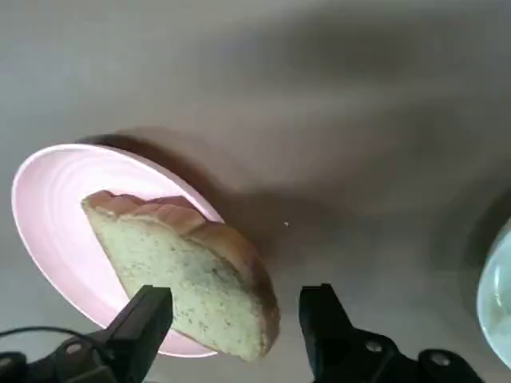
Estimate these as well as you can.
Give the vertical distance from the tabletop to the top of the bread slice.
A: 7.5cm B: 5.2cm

B

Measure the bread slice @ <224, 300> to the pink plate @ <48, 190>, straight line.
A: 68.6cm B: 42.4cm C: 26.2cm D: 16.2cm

D

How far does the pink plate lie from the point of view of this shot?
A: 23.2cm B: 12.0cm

A

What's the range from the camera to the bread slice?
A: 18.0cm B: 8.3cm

A

